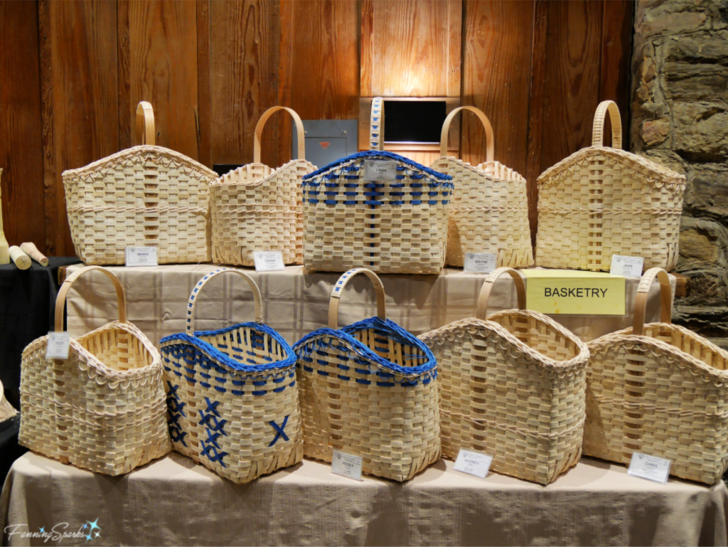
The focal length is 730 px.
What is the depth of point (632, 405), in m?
1.641
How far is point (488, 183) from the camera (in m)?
1.883
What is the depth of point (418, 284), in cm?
183.6
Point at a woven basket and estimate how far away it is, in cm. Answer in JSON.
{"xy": [512, 388], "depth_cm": 160.0}
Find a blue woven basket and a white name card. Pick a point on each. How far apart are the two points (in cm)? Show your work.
Blue woven basket: pixel (233, 395), depth ≈ 155.5 cm
White name card: pixel (649, 467), depth ≈ 162.7 cm
Offset in the image plane ≈ 93.5 cm
Depth offset = 162.7 − 155.5 = 7.2 cm
Total distance = √(offset in the image plane² + depth offset²) = √(93.5² + 7.2²) = 93.8 cm
